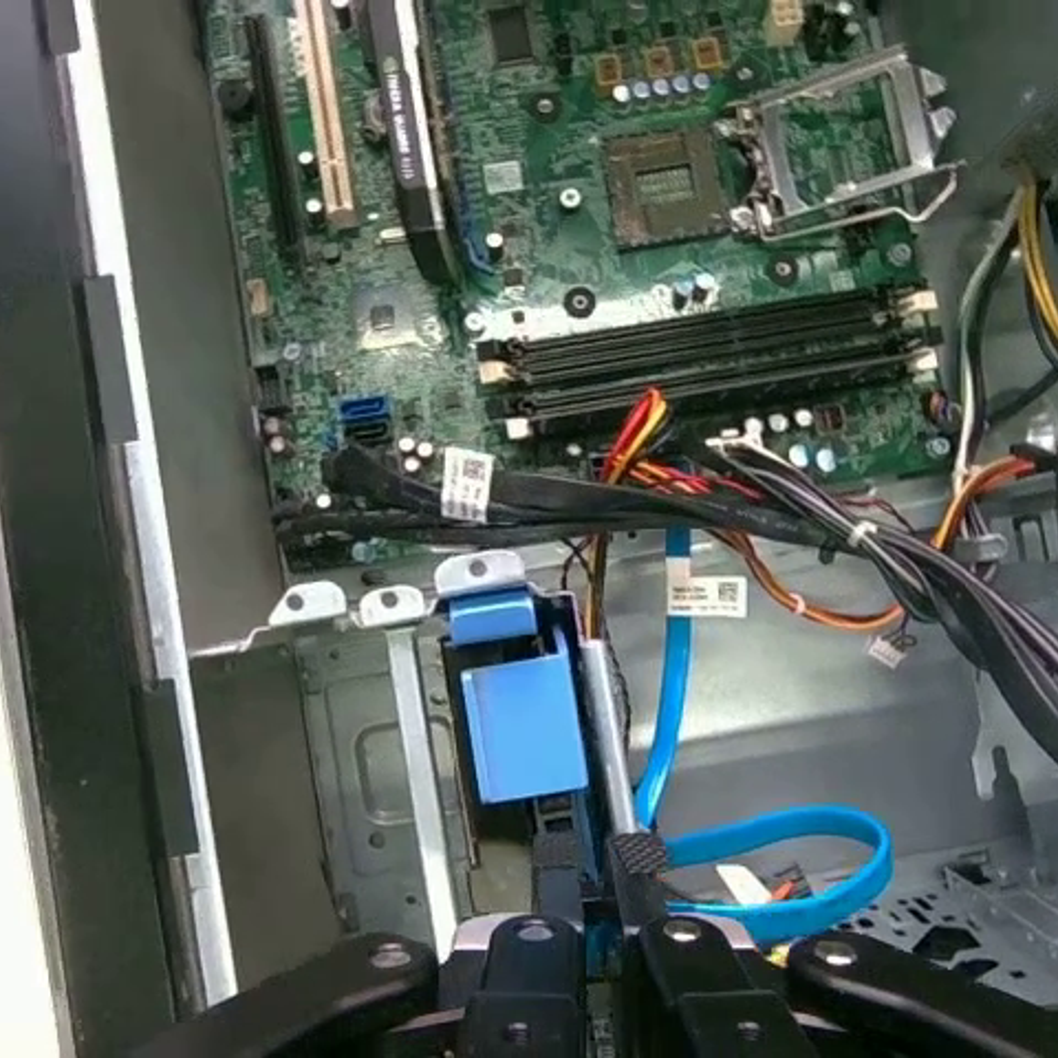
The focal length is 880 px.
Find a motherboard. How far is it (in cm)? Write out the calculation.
Pixel: (514, 214)
Edges: (239, 254), (918, 254)
Apparent size = 918 - 239 = 679 px
Actual size ~ 24.7 cm
Depth = focal length * actual size / apparent size = 880 * 24.7 / 679 = 32.0 cm
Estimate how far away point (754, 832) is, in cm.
18.8
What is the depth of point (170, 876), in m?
0.156
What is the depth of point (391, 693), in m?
0.322
